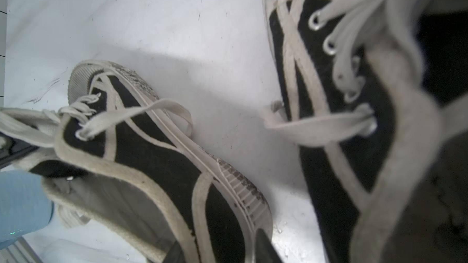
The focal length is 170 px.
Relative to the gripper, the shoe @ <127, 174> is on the left.
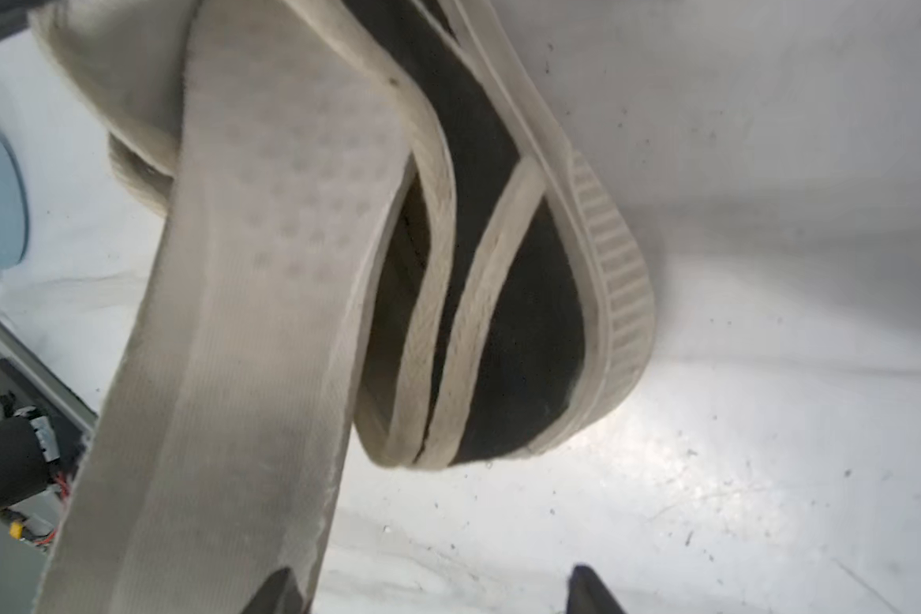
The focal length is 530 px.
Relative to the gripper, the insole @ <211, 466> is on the left.
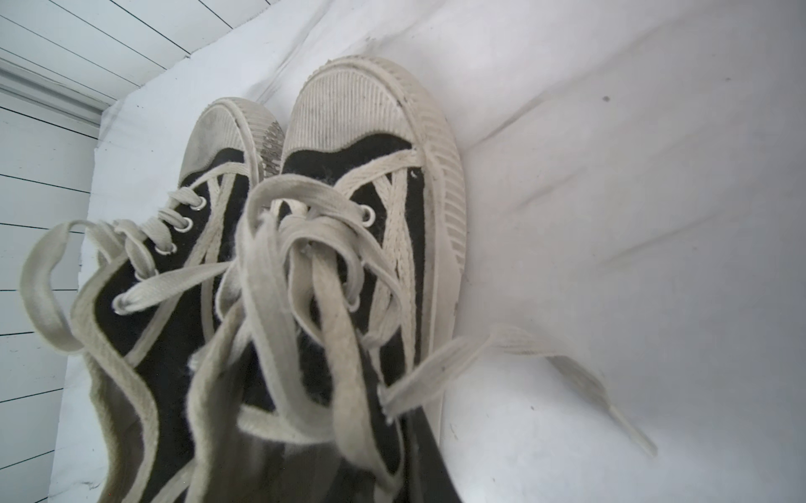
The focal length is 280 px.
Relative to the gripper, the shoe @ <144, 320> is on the left.
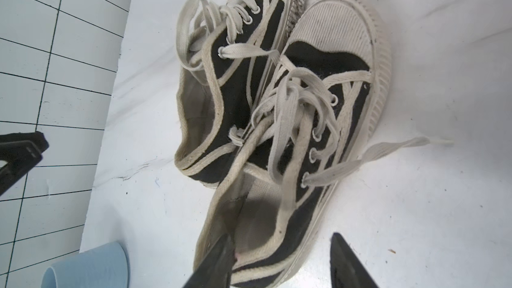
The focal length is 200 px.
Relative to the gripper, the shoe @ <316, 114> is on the right.
